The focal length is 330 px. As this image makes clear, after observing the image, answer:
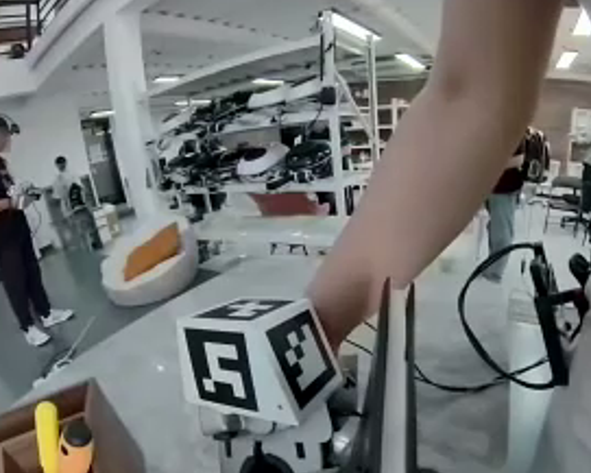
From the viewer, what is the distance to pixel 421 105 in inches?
9.85

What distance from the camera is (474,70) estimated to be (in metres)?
0.214

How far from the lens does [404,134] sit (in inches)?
10.01

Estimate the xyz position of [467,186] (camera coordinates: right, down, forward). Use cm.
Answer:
(12.9, -4.3, 23.2)

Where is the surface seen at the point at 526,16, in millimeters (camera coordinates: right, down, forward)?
(148, -166, 180)

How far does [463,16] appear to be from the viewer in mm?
207

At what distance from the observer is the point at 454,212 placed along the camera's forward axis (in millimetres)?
237

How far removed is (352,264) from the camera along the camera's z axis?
250mm

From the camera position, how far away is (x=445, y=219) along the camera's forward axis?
0.781ft

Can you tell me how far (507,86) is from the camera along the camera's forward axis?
0.208 m

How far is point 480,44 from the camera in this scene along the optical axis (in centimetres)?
20.5
